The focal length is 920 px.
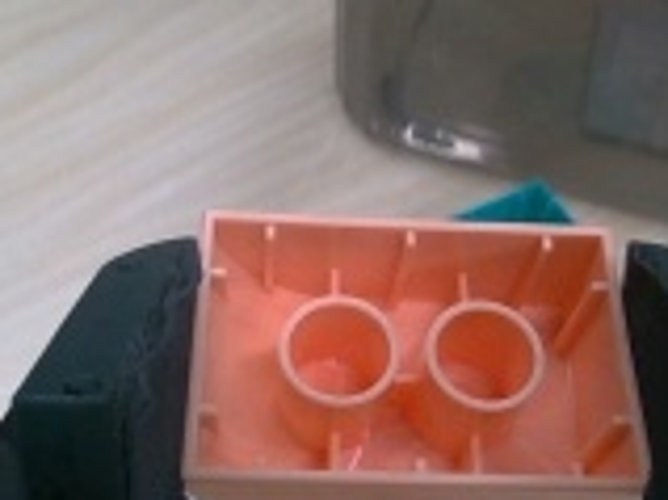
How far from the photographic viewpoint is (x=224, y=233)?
101 millimetres

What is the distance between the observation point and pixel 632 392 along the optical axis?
9.1 cm

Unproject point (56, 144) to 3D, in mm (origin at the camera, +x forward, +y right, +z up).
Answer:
(270, -82, 31)

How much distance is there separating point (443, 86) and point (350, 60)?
28 mm

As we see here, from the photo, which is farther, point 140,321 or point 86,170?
point 86,170

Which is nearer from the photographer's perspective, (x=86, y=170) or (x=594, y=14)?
(x=594, y=14)

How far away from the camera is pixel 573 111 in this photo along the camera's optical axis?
0.243m

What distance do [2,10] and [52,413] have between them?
265mm

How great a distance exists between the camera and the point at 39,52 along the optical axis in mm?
293

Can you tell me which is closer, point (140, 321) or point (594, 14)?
point (140, 321)

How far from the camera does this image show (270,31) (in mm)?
308

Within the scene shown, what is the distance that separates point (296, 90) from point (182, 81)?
0.118 feet

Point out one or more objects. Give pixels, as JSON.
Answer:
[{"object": "orange brick", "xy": [409, 376]}]

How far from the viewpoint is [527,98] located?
9.61 inches

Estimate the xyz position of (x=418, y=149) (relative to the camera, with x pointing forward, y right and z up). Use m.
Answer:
(0.273, 0.025, 0.030)

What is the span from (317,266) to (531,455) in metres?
0.031

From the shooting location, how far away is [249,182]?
0.267m

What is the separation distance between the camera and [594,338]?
9.8 cm
